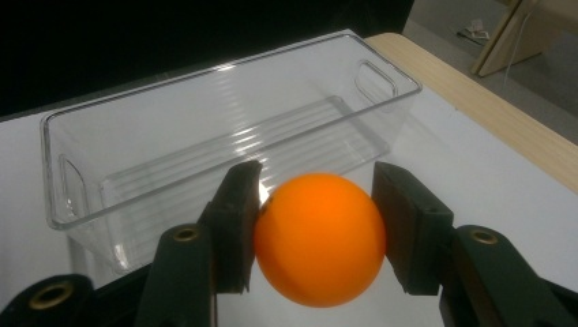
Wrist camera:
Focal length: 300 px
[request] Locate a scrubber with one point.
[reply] I'd need a view that shows the scrubber, and this one doesn't.
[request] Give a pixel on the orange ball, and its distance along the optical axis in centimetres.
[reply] x=319, y=239, 7.6 centimetres
